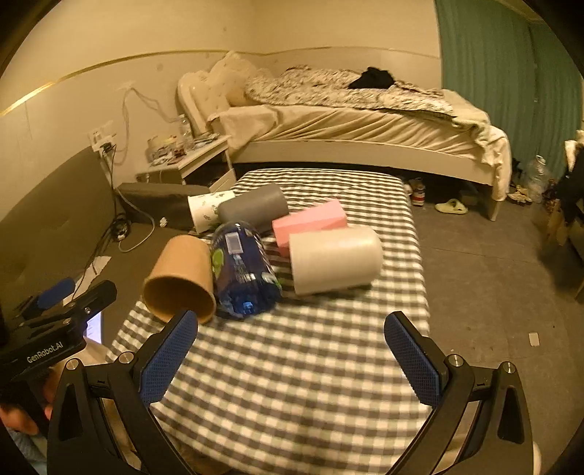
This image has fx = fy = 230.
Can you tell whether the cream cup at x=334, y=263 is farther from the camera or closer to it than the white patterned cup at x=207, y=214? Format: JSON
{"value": "closer"}

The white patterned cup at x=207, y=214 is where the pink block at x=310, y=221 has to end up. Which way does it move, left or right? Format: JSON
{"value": "left"}

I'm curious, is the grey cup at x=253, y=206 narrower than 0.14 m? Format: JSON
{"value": true}

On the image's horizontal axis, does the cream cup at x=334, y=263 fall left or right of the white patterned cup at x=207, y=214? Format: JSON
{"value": "right"}

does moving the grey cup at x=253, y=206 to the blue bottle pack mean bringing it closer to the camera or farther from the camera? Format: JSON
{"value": "closer"}

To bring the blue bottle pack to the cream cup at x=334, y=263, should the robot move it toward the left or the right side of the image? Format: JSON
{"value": "right"}

